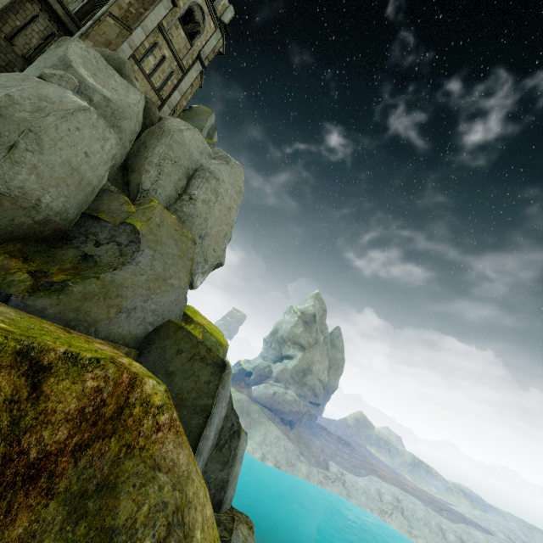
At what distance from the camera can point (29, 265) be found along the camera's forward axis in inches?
376

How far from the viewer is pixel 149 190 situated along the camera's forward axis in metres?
15.6

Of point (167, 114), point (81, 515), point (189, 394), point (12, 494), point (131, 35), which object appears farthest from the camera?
point (167, 114)

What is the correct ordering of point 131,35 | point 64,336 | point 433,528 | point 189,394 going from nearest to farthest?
point 64,336 → point 189,394 → point 131,35 → point 433,528

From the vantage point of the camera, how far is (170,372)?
10.4 m

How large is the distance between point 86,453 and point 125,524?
1.51 m

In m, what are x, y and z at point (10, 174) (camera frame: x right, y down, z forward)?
(-8.51, -3.17, 8.86)

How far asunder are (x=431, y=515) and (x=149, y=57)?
196ft

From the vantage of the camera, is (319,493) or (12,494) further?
(319,493)

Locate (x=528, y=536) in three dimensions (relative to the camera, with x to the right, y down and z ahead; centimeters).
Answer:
(5090, 5258, 5384)

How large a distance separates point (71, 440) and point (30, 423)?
32.7 inches

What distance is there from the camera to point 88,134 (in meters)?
10.5

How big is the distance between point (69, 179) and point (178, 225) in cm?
468

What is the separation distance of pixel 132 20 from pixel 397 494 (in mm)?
59398

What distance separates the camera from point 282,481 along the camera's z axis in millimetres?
35219

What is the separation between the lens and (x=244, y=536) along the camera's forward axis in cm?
1008

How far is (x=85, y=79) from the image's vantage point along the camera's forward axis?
1238 cm

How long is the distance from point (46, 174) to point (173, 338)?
755 cm

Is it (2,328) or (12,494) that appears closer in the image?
(12,494)

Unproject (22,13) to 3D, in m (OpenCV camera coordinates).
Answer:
(-13.66, -14.13, 14.90)

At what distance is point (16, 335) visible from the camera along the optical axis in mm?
5426

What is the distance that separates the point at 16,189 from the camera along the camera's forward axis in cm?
908

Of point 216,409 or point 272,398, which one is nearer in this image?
point 216,409
